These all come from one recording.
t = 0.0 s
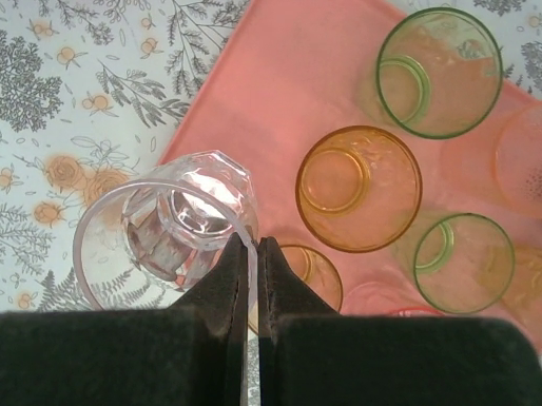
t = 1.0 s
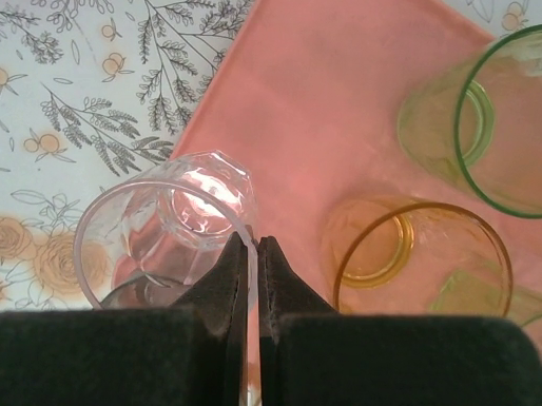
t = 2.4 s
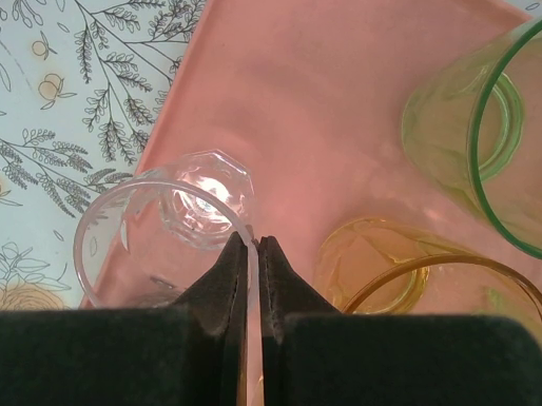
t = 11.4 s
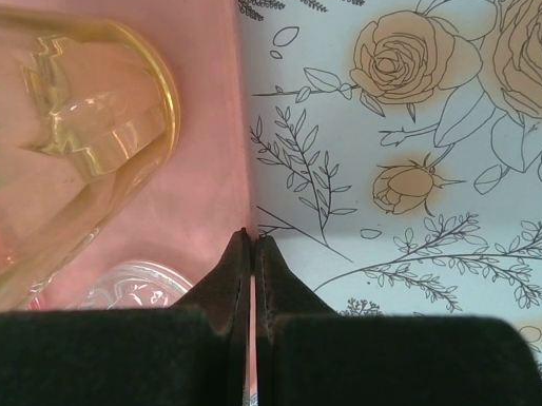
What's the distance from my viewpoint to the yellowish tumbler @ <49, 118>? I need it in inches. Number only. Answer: 3.9
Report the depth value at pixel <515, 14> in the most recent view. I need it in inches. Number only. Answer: 4.1
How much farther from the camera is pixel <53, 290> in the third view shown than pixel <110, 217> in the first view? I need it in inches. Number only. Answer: 2.2
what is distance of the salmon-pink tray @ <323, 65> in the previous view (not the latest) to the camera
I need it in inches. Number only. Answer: 8.1
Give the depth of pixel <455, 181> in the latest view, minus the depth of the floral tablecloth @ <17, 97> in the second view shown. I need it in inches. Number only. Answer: -4.5
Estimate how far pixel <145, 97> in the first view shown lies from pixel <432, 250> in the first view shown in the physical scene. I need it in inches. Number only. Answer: 10.9
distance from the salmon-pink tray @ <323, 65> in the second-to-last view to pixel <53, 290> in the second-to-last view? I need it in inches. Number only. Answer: 7.4
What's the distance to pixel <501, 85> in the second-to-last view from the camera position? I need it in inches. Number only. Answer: 8.2
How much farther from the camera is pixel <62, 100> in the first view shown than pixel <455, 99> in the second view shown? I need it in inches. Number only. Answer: 6.4
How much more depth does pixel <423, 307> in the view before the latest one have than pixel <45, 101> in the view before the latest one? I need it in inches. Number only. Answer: 1.3
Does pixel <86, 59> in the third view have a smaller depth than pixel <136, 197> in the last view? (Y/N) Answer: N
